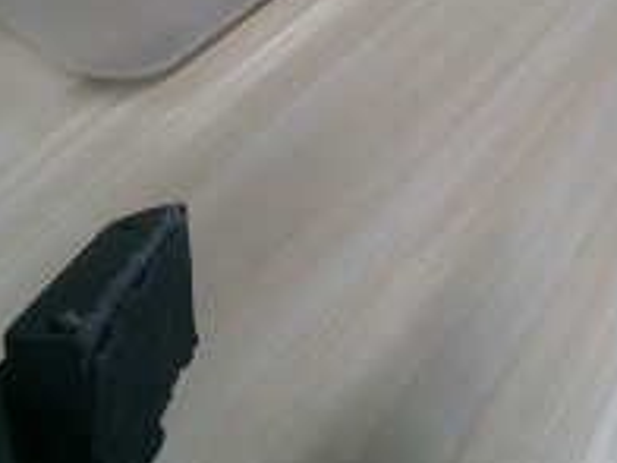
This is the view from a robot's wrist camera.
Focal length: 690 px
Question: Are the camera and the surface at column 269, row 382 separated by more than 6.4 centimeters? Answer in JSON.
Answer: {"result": true}

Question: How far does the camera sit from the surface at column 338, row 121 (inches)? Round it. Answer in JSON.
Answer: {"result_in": 7}

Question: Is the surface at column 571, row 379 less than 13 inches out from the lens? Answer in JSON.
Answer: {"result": true}

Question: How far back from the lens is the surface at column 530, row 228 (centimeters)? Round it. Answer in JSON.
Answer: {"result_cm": 17}

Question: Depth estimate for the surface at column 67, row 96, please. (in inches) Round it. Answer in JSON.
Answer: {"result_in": 7}

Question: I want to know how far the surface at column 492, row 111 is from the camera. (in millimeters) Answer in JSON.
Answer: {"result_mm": 187}

